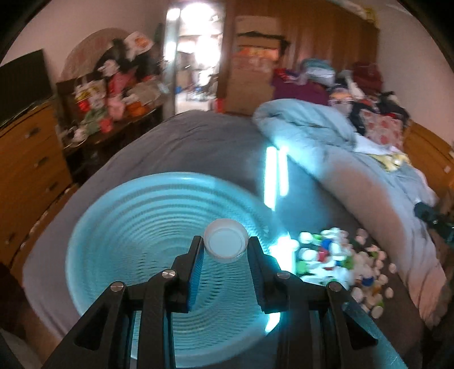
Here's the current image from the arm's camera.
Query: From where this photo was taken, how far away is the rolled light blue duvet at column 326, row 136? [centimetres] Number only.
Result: 83.7
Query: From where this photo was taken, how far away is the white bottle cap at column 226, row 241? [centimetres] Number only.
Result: 11.3
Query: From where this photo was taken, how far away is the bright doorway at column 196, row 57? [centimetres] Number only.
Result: 345.8
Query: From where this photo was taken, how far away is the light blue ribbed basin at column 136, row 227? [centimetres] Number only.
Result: 32.5
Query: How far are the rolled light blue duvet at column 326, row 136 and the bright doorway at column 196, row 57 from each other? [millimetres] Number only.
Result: 4406
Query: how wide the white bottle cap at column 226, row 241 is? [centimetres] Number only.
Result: 3.1
